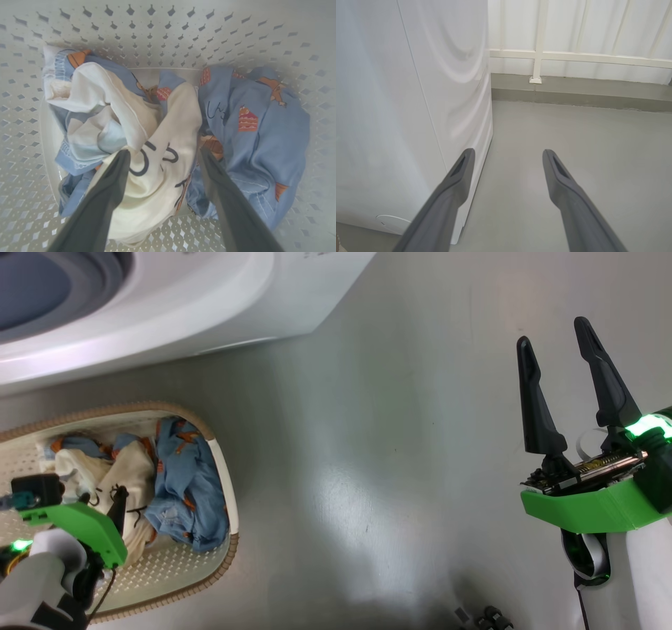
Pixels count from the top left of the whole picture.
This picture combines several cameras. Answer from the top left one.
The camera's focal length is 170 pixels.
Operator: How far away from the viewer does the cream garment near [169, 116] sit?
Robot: About 5.4 in
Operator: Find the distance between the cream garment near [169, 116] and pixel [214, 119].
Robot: About 1.9 in
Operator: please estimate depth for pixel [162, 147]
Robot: About 5.0 in
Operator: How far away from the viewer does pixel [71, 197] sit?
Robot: About 7.0 in
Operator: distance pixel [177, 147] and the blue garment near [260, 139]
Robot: About 2.4 in
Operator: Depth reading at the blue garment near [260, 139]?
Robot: About 5.0 in
